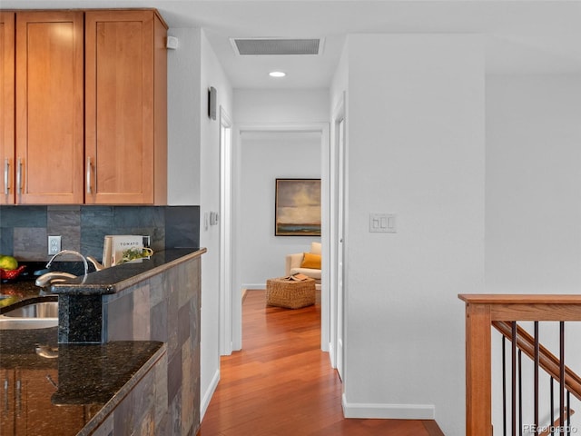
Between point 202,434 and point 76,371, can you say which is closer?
point 76,371

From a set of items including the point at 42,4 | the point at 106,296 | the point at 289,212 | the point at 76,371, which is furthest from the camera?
the point at 289,212

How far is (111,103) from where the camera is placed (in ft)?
8.73

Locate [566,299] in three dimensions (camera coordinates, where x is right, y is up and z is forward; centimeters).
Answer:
(116, -34, 205)

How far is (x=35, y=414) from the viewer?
862mm

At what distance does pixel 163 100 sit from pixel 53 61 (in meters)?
0.61

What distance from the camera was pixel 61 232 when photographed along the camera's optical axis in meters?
3.02

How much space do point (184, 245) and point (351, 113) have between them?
4.25 ft

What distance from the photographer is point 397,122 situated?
3.00 metres

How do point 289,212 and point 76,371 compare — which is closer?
point 76,371

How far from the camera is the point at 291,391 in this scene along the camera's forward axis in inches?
135

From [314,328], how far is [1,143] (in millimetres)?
3525

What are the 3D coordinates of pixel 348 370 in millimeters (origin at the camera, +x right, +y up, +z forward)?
(357, -941, 3021)

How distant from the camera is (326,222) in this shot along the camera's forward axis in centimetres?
429

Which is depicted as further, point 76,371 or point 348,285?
point 348,285

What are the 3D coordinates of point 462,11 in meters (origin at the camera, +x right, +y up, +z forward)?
(0.93, 1.12, 2.64)

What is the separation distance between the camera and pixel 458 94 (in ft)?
9.84

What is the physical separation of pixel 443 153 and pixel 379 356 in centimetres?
131

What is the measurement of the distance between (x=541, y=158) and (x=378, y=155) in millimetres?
1778

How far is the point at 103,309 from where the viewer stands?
56.0 inches

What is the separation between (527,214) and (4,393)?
3.92 metres

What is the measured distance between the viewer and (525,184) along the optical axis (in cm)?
396

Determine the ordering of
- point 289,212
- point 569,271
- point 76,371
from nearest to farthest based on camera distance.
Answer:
point 76,371, point 569,271, point 289,212
